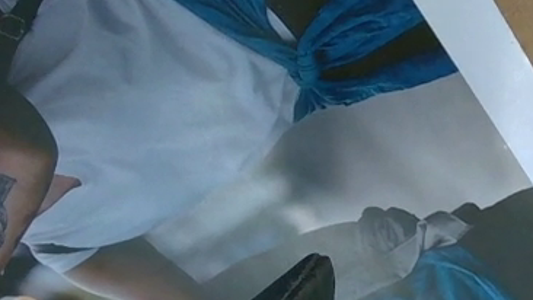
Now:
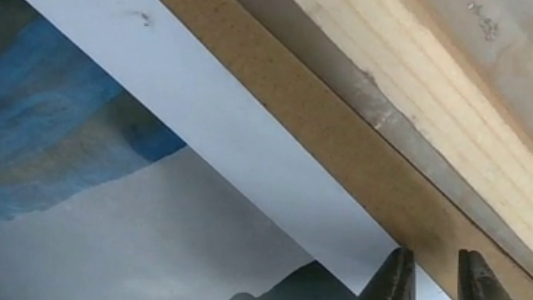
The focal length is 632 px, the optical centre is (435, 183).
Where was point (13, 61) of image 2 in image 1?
out of view
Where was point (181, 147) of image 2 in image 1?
[453, 72]
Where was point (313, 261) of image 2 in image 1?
[532, 187]
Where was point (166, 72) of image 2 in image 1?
[458, 10]
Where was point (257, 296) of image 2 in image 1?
[481, 208]
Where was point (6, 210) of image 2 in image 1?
[322, 101]
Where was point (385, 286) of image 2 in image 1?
on the gripper
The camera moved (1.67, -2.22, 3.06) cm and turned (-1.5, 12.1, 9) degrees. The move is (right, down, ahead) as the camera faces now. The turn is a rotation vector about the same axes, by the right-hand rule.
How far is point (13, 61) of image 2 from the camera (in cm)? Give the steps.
Same point in image 1: out of view, so can't triangulate
Depth: about 10.7 cm
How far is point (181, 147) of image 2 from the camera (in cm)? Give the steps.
Same point in image 1: (453, 72)
Lens distortion: small
Corrected for the turn = (453, 72) rotated by (1.5, -12.1, -9) degrees = (299, 62)
Shift in x = 299 - 181 = 118 px
Pixels from centre = 299 - 435 = -136 px
Depth = (focal length * move right - pixels from centre * move ahead) / shift = (632 * 1.67 - (-136) * 3.06) / 118 = (1055.44 - (-416.16)) / 118 = 1471.6 / 118 = 12.5 cm
